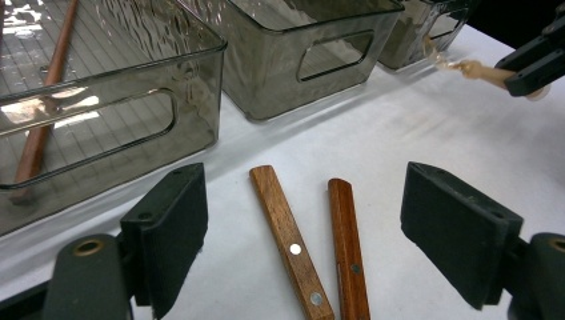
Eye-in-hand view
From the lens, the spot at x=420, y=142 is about 10 inches away.
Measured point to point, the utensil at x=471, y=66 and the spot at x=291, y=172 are 7 inches apart.
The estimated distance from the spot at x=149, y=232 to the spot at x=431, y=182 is 3 inches.
